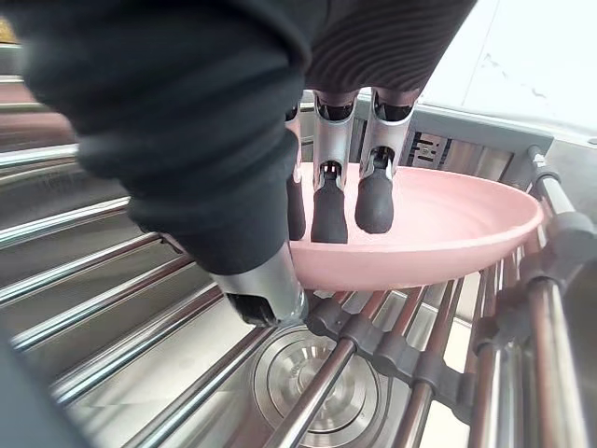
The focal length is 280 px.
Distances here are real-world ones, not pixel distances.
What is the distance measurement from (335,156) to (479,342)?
0.328ft

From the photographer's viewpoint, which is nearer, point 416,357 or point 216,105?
point 216,105

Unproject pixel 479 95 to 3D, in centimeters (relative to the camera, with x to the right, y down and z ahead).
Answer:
(20.8, -15.4, 30.9)

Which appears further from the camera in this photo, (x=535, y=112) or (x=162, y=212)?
(x=535, y=112)

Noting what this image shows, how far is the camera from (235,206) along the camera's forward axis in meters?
0.056

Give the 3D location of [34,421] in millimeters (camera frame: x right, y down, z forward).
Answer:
(-82, 59, 88)

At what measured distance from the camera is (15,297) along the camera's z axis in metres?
0.132

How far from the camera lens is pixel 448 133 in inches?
10.93

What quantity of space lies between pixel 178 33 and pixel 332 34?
3.9 centimetres

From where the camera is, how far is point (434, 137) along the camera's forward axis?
0.286m

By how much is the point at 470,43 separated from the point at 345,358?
360 millimetres

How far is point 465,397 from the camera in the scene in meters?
0.103

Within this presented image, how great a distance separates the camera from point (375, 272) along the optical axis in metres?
0.086

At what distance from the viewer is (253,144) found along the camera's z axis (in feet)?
0.169

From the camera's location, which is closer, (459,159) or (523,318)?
(523,318)

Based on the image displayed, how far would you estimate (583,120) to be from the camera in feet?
0.883

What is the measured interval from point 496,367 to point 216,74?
111 millimetres
